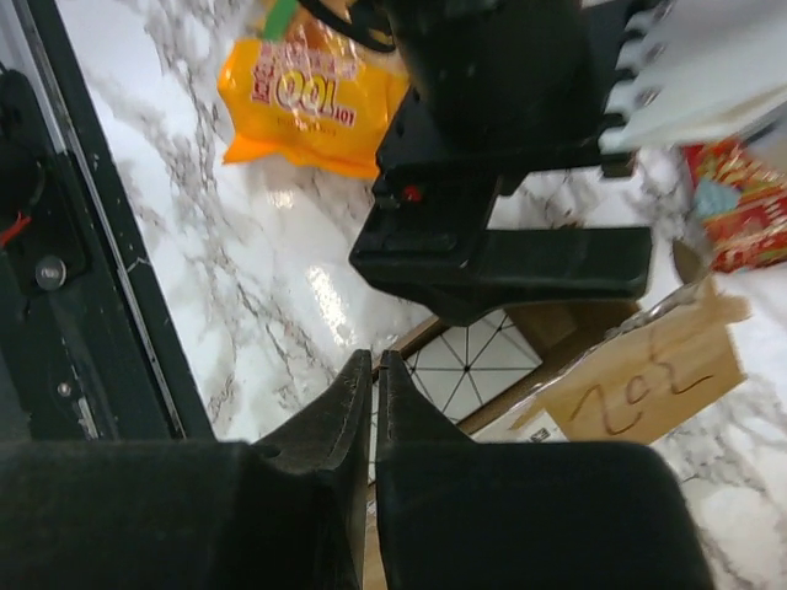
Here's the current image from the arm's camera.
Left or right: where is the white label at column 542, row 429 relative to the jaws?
Right.

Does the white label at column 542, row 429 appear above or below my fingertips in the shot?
Below.

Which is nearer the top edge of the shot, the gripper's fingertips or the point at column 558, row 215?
The point at column 558, row 215.

